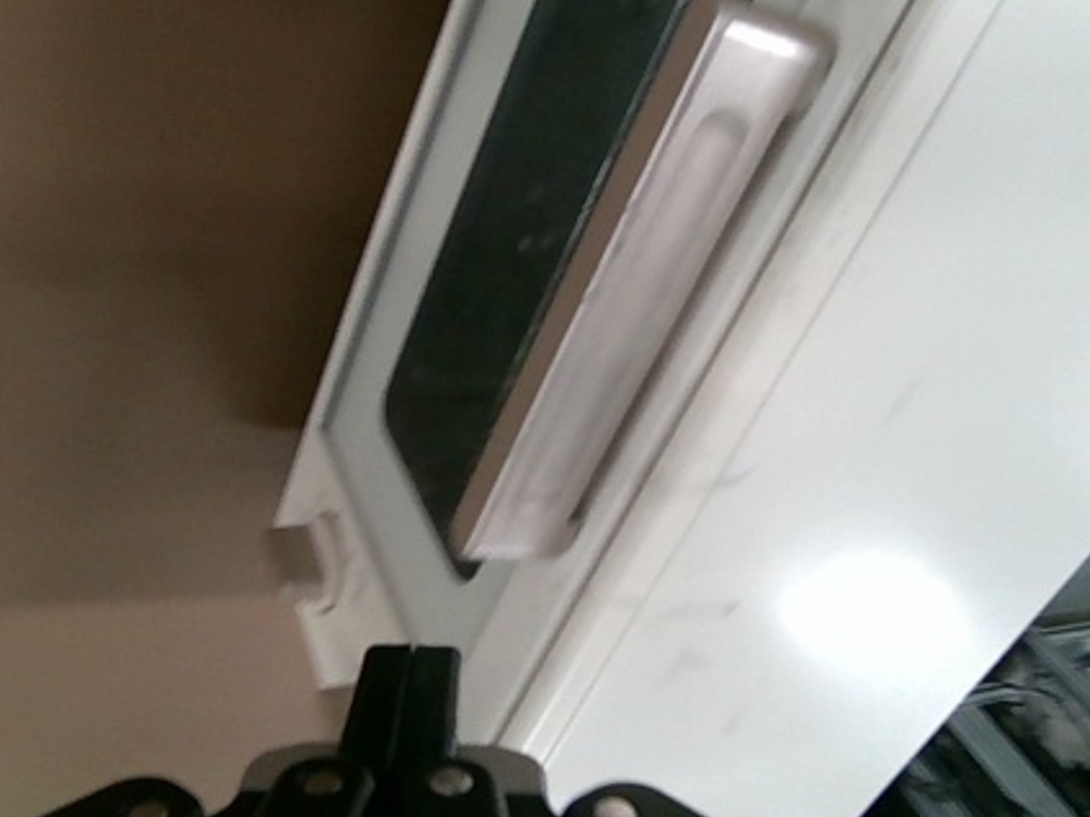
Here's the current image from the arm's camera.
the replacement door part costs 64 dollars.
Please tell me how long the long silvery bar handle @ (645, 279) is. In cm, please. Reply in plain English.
The longest side of the long silvery bar handle @ (645, 279) is approximately 13.2 centimetres.

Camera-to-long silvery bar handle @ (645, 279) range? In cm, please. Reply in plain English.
The long silvery bar handle @ (645, 279) appears at a camera distance of 19.9 centimetres.

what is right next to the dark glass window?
a long, pale metallic handle runs alongside the dark glass.

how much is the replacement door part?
64 dollars

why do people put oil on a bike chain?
it cuts down friction and helps keep the chain from rusting.

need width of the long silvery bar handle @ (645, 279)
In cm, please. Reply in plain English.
The long silvery bar handle @ (645, 279) is roughly 2.6 centimetres across.

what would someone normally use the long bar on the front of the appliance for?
pulling the door open

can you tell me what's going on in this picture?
it's a tilted close-up of a white appliance with a dark window and a long handle, with black gripper fingers at the bottom edge.

